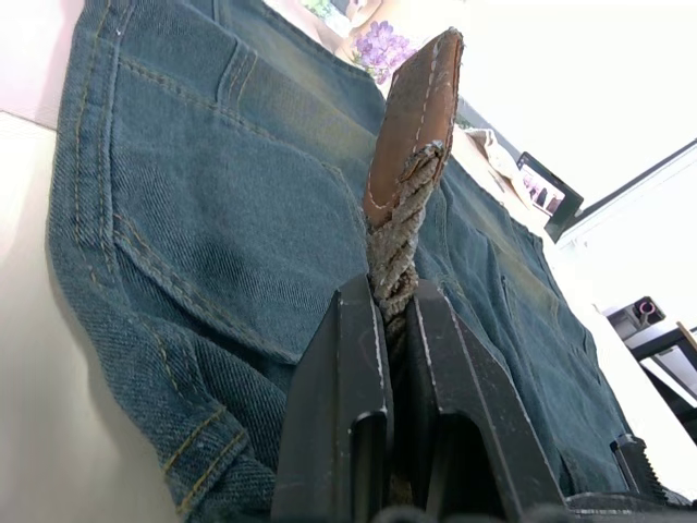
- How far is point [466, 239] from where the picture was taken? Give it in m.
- 0.350 metres
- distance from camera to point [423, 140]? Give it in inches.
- 3.0 inches
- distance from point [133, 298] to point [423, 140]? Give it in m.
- 0.098 metres
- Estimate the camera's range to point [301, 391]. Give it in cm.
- 6.5 centimetres
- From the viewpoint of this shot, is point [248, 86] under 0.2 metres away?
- nope
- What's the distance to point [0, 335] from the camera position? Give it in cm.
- 10.0 centimetres
